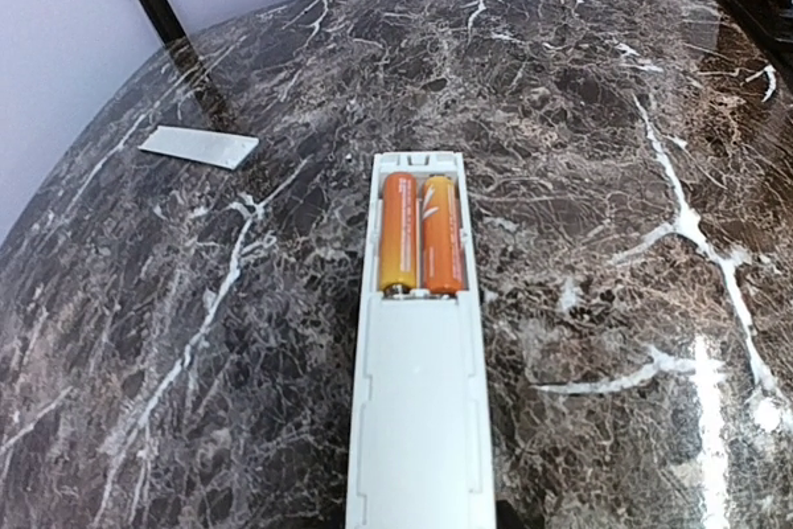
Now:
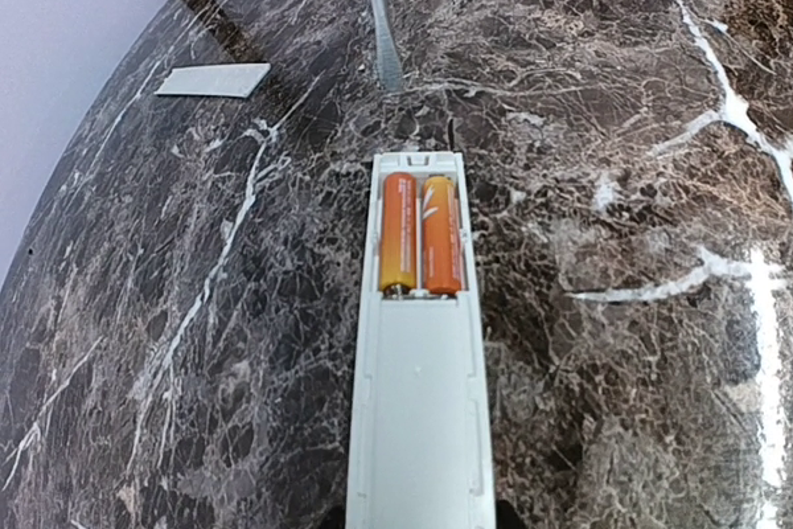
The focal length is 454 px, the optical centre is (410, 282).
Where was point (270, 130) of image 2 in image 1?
[256, 206]
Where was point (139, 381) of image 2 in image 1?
[111, 437]
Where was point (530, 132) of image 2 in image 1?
[504, 237]
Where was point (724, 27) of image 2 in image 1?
[684, 143]
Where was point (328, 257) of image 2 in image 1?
[311, 338]
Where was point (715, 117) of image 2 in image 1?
[670, 229]
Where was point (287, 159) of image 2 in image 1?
[272, 238]
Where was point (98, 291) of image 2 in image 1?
[69, 340]
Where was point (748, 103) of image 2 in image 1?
[700, 216]
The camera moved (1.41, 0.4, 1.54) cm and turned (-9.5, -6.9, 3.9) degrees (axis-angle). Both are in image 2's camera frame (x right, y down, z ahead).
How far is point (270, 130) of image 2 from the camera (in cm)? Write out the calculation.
In image 1: (256, 206)
Lens distortion: too large to triangulate
Depth by eye ~ 22.9 cm
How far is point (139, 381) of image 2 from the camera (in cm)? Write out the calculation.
In image 1: (111, 437)
Lens distortion: too large to triangulate
Depth by eye ~ 19.0 cm
